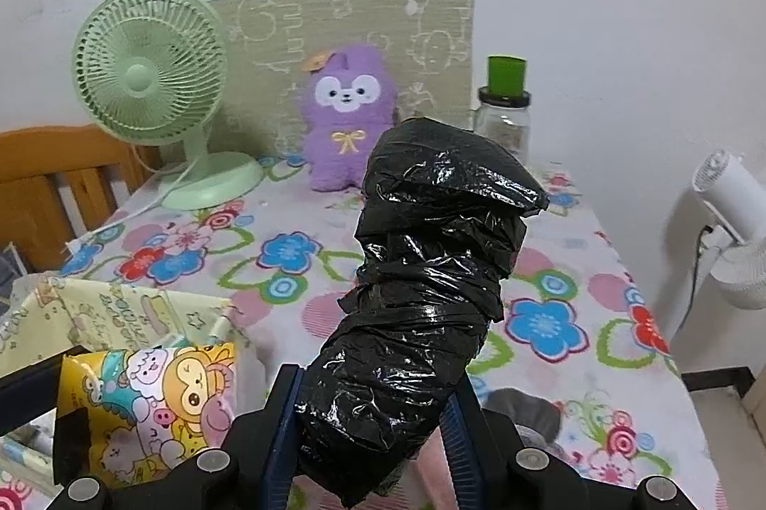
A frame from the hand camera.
### To move the view from the purple plush over to the cartoon-print tissue pack, should the camera pan left or right?
[A] left
[B] right
A

### If a loop walks image rows from top to bottom, which of the cartoon-print tissue pack or the purple plush does it hit last?
[A] the cartoon-print tissue pack
[B] the purple plush
A

### If the cartoon-print tissue pack were pushed toward the left edge of the photo, would it get horizontally farther from the purple plush?
[A] no
[B] yes
B

